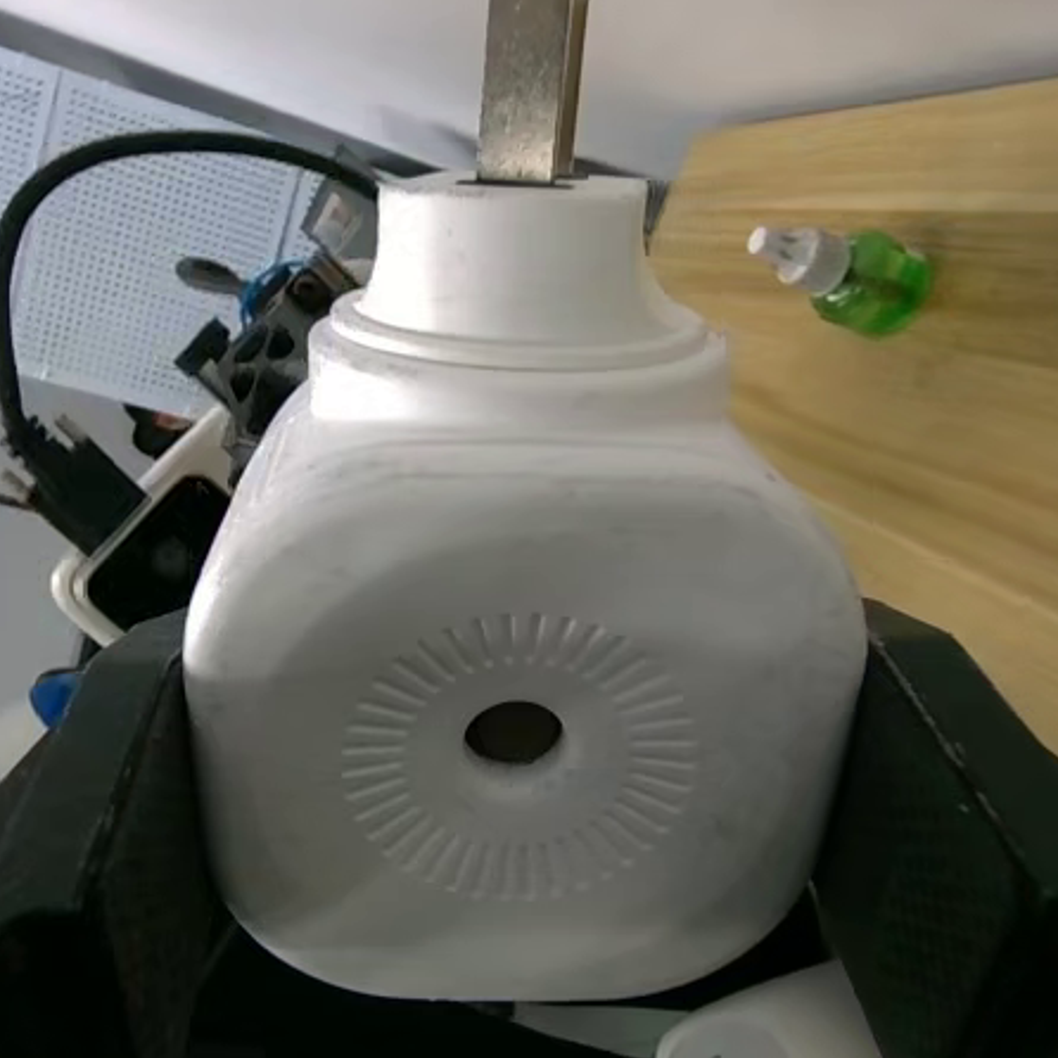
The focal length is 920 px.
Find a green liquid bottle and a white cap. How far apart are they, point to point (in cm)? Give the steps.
Green liquid bottle: pixel (869, 283), depth ~ 41.9 cm
White cap: pixel (810, 259), depth ~ 41.7 cm
Difference across the image ~ 3.0 cm
Depth difference = 41.9 - 41.7 = 0.2 cm
Distance = sqrt(difference across the image**2 + depth difference**2) = sqrt(3.0**2 + 0.2**2) = 3.0 cm
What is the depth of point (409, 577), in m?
0.069
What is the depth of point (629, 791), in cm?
7.7
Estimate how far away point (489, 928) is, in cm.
8.2
